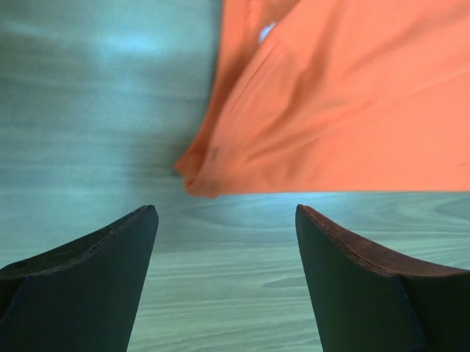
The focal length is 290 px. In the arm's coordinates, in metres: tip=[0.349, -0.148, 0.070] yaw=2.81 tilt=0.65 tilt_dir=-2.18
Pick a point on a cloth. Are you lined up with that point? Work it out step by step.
Cloth: pixel (349, 100)
Spot straight below the gripper: (213, 185)
Offset right in the picture ≈ 0.097 m
Offset up in the picture ≈ 0.056 m
Picture right, in the arm's axes = (cos(yaw), sin(yaw)) = (cos(2.81), sin(2.81)) = (-0.946, 0.326)
Picture up, in the arm's axes = (-sin(yaw), cos(yaw)) = (-0.326, -0.946)
Move = offset right × picture right + offset up × picture up = 0.097 × (-0.946, 0.326) + 0.056 × (-0.326, -0.946) = (-0.110, -0.021) m
Goal = tip + move = (0.349, -0.148) + (-0.110, -0.021) = (0.239, -0.169) m
Distance to move = √((-0.110)² + (-0.021)²) = 0.112 m
Lined up (within 0.02 m)? 0.112 ≥ 0.02, so no
